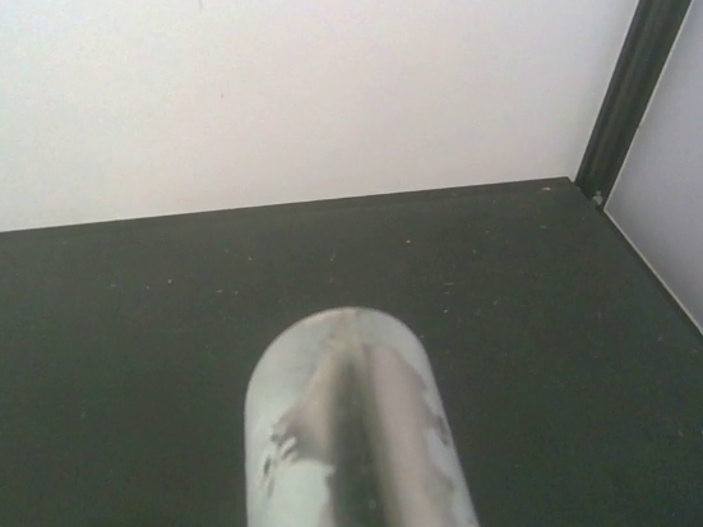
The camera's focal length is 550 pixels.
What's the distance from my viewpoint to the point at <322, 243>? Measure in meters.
Approximately 0.511 m
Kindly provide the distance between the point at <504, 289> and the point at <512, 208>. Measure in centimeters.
Approximately 11.6 cm
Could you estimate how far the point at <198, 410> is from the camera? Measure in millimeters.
Approximately 381 mm
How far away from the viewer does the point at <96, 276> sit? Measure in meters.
Approximately 0.475 m
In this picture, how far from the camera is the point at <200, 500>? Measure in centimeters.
Approximately 33.4 cm
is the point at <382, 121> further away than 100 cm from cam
No
